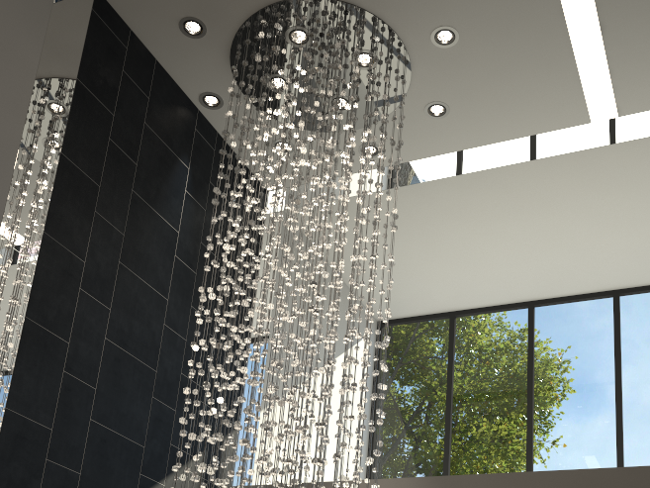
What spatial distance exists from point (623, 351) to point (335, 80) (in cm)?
414

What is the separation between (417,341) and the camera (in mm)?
9540

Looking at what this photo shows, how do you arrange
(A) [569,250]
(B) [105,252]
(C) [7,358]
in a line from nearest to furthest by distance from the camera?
(C) [7,358] < (B) [105,252] < (A) [569,250]

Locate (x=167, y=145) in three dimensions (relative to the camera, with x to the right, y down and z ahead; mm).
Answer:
(-1148, -690, 6608)

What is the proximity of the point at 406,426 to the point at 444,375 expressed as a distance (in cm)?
69

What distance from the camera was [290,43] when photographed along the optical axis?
6.42 m

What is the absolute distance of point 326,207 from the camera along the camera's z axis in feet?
17.8

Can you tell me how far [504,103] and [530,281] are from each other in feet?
8.68

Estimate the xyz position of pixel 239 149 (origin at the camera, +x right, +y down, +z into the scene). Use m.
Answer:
(-0.57, -0.60, 6.05)

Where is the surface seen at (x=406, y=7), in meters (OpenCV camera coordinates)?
(0.53, -1.49, 6.07)

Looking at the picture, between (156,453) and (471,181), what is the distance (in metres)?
3.57

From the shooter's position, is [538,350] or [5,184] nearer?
[5,184]

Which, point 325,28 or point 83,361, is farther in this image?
point 325,28

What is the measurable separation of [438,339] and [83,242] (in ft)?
16.1

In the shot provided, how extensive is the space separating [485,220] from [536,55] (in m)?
1.99

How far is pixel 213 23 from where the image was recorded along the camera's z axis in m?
6.35

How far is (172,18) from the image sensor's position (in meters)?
6.35

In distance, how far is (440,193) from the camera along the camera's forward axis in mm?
7724

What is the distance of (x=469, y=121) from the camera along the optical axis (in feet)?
22.7

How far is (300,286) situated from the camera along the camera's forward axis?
5113 millimetres

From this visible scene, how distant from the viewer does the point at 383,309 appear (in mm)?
9623

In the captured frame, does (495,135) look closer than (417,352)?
Yes

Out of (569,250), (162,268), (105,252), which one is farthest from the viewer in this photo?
(569,250)
